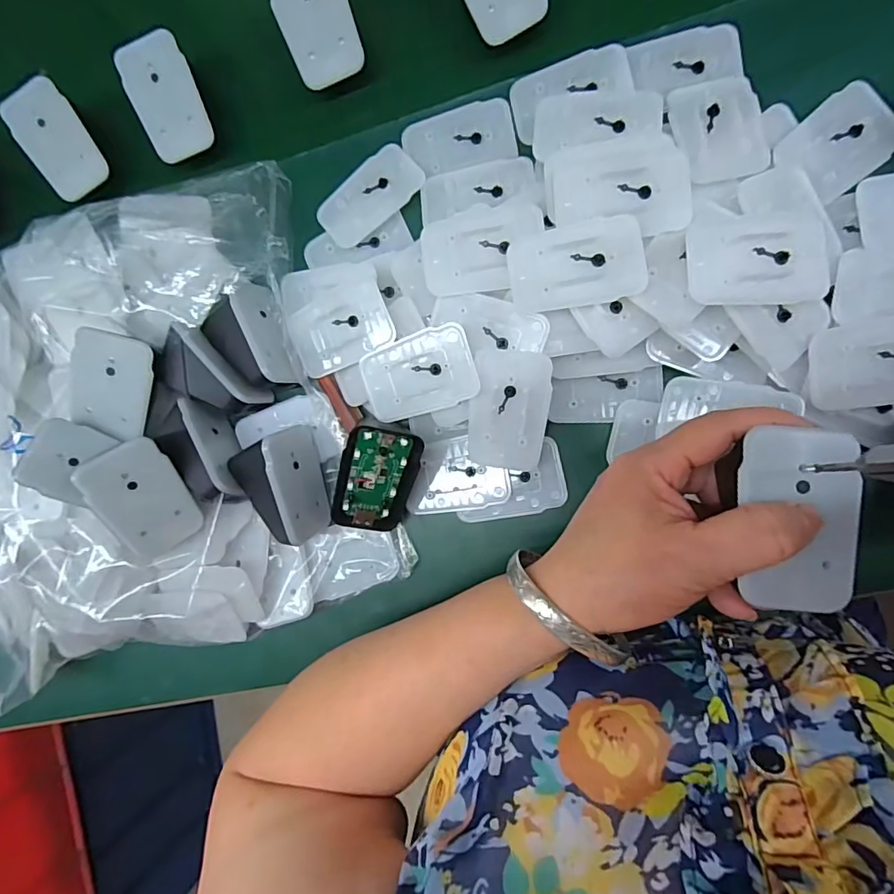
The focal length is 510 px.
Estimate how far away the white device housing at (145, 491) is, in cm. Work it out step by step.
Endpoints: (108, 451), (170, 551)
Physical size ≈ 6.8 cm
Apparent size = sqrt((170 - 108)^2 + (551 - 451)^2) = 118 px
Distance = focal length * physical size / apparent size = 510 * 6.8 / 118 = 29.4 cm
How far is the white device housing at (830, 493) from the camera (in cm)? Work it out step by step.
Endpoints: (800, 427), (800, 611)
Physical size ≈ 7.2 cm
Apparent size = 611 - 427 = 184 px
Distance = focal length * physical size / apparent size = 510 * 7.2 / 184 = 20.0 cm
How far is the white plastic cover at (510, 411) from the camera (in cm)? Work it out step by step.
Endpoints: (510, 350), (510, 469)
Physical size ≈ 7.0 cm
Apparent size = 469 - 350 = 119 px
Distance = focal length * physical size / apparent size = 510 * 7.0 / 119 = 30.0 cm
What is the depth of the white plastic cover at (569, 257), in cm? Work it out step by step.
Endpoints: (509, 276), (644, 254)
Physical size ≈ 7.5 cm
Apparent size = sqrt((644 - 509)^2 + (276 - 254)^2) = 137 px
Distance = focal length * physical size / apparent size = 510 * 7.5 / 137 = 27.9 cm
